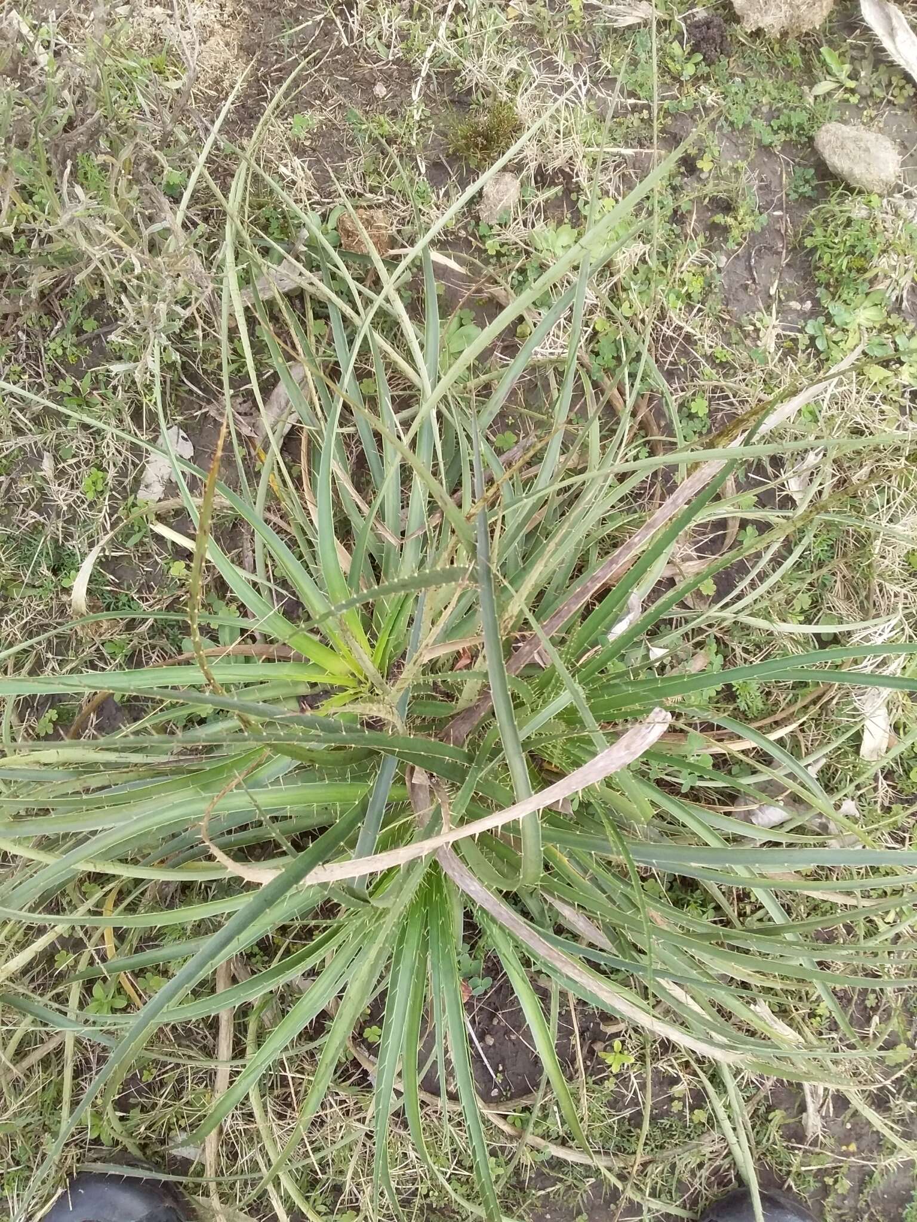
(1) In the real world, how long is the small stone located at column 859, row 157 in cm? Reply in plain English.
Solution: About 8.3 centimeters, I think.
(2) In this image, is the small stone located at column 859, row 157 narrower than 2.5 centimeters? (Y/N)
Solution: N
